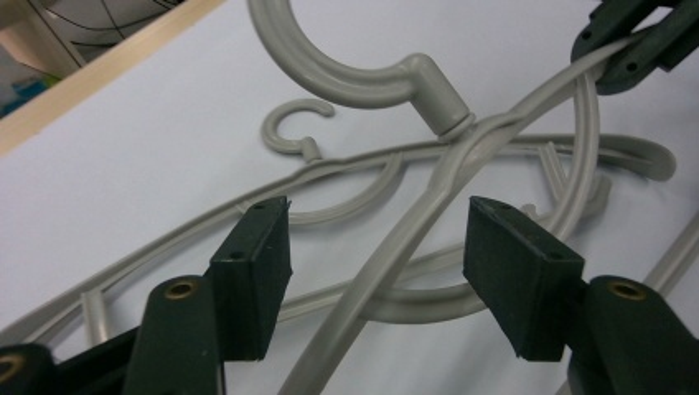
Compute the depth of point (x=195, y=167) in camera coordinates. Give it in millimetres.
The camera is 281 millimetres from point (x=195, y=167).
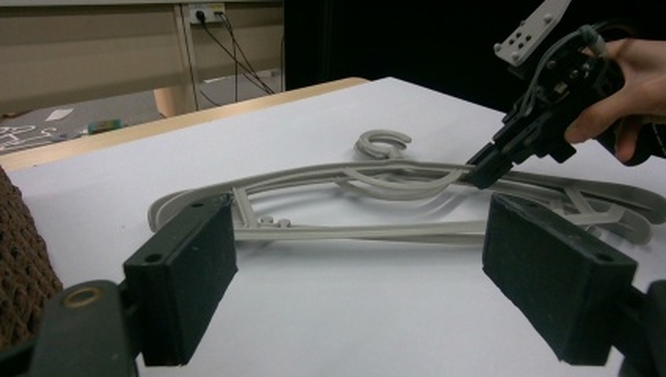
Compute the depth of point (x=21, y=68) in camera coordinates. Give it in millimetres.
The camera is 1219 millimetres from point (x=21, y=68).
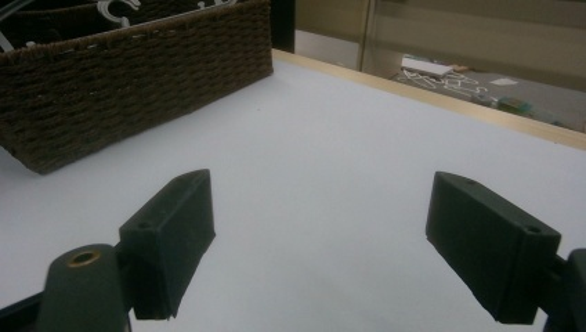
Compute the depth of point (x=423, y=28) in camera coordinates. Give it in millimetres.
The camera is 1521 millimetres from point (x=423, y=28).
